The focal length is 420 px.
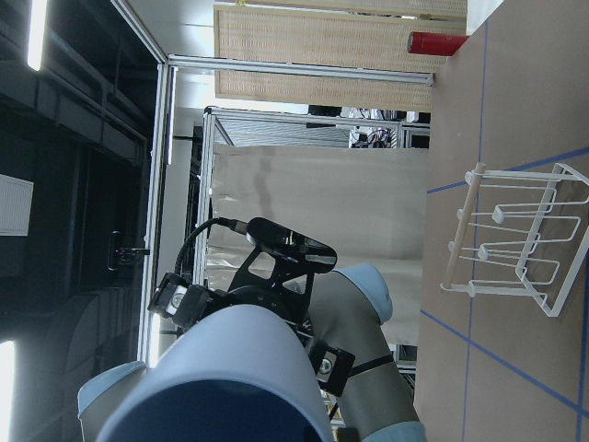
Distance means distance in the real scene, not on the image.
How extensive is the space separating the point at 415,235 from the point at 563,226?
126.9 cm

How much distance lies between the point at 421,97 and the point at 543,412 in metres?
1.425

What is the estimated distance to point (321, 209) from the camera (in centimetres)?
201.3

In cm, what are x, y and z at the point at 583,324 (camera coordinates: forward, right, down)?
(64.9, 44.2, 16.1)

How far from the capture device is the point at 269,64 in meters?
1.479

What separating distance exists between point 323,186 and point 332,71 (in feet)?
2.156

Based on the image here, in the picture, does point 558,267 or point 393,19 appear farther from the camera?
point 393,19

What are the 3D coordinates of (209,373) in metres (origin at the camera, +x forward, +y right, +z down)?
(0.130, -0.026, 0.047)

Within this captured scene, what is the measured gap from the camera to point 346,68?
57.64 inches

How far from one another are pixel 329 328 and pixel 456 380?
2.570 feet

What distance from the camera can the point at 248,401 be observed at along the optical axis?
0.649 feet

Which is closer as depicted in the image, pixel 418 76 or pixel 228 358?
pixel 228 358

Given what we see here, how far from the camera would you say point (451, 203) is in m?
1.221

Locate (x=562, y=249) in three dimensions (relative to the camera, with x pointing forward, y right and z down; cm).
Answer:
(70.7, 44.7, 4.9)

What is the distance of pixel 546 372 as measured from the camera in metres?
0.732

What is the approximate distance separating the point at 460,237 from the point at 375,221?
4.157ft

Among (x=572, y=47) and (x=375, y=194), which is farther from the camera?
(x=375, y=194)

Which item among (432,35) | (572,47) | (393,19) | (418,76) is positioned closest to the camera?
(572,47)

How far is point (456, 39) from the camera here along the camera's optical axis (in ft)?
4.113

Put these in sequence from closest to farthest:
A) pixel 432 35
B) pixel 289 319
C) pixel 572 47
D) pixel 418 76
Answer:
pixel 289 319 → pixel 572 47 → pixel 432 35 → pixel 418 76

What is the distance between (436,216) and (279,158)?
93.0cm

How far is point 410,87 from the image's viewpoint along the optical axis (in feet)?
6.042

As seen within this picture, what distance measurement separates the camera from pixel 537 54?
0.818 m
